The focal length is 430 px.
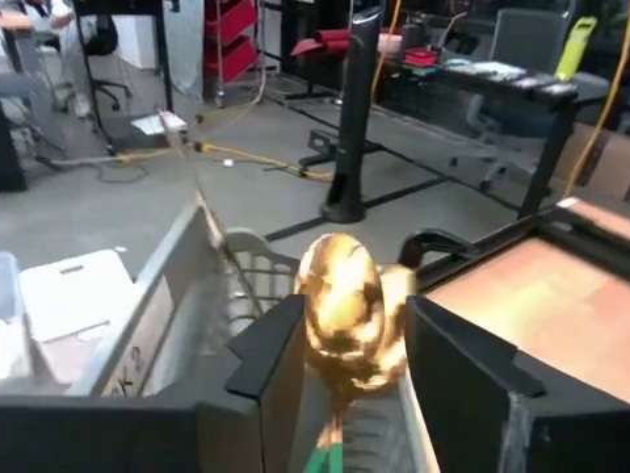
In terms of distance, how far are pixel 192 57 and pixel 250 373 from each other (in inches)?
153.68

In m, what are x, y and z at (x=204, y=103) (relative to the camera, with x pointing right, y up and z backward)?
(-1.004, 1.202, -3.818)

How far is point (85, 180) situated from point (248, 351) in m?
2.773

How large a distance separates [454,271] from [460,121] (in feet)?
10.498

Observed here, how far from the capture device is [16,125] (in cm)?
248.0

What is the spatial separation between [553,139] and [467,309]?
5.989 feet

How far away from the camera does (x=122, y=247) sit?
192.9 centimetres

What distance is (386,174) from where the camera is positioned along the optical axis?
2.885m

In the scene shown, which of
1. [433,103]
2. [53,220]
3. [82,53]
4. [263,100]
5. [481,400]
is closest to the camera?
[481,400]

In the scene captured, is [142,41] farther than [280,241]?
Yes

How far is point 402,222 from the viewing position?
2340 mm

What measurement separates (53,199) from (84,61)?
4.138 ft

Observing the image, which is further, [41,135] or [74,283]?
[41,135]

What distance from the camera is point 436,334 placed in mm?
81

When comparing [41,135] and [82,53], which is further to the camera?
[82,53]

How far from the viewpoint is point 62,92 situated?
122.34 inches

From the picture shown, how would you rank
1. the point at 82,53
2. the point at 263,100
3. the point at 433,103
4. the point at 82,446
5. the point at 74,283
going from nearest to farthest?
the point at 82,446
the point at 74,283
the point at 82,53
the point at 433,103
the point at 263,100

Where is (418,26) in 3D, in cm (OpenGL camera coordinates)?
(50.4, 102.7, -209.9)

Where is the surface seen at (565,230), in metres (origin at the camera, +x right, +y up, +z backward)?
(0.326, 0.008, -0.559)

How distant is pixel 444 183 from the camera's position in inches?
111.14

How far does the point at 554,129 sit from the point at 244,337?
7.126 feet

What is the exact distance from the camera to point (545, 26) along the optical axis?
2.490 m

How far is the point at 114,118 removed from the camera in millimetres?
3112
